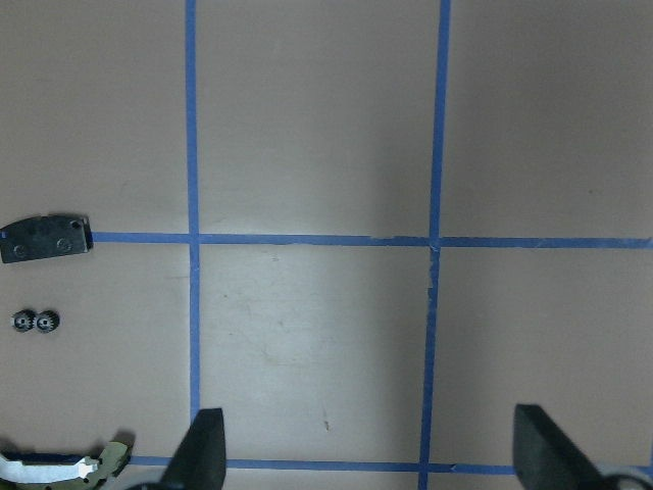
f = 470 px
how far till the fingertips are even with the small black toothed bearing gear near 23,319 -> 29.3 cm
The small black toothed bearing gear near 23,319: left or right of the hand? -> left
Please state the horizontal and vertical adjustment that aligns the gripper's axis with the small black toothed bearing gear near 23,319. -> 30.8 cm to the left, 4.4 cm down
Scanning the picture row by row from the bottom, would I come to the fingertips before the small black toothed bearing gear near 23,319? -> yes
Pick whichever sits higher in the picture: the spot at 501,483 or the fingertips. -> the fingertips
